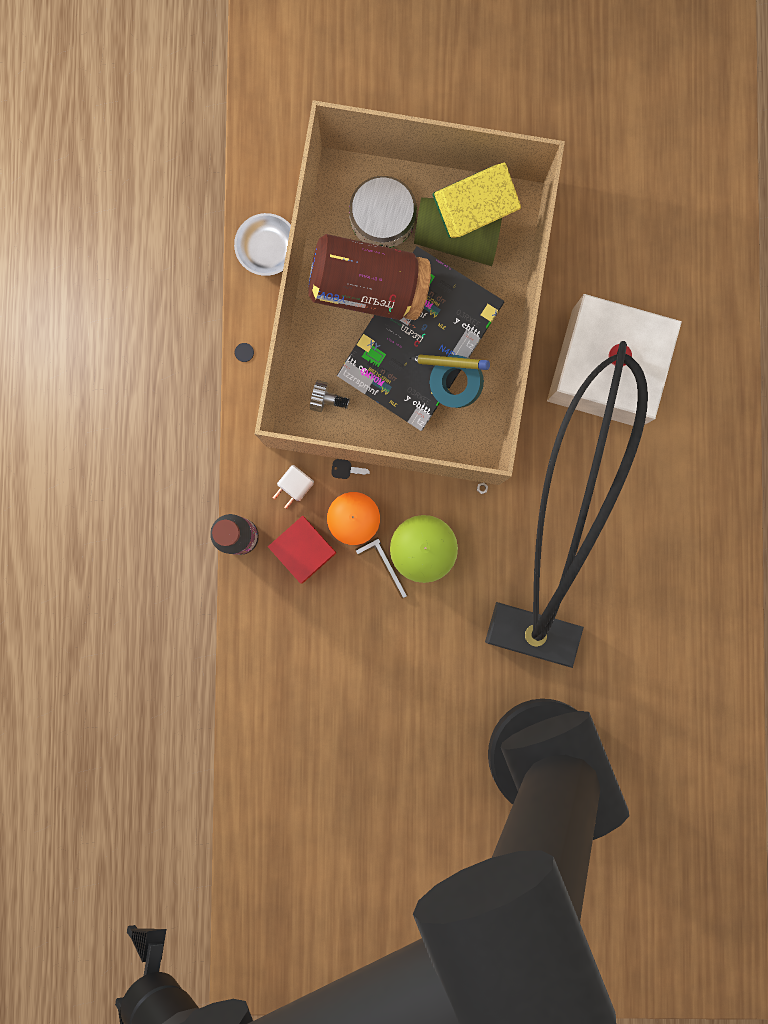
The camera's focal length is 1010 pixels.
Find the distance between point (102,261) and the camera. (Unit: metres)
1.91m
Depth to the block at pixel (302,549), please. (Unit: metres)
1.23m
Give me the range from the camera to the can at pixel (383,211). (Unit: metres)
1.26m
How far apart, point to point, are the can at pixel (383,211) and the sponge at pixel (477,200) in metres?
0.14m
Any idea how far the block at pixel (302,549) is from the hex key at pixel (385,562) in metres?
0.11m
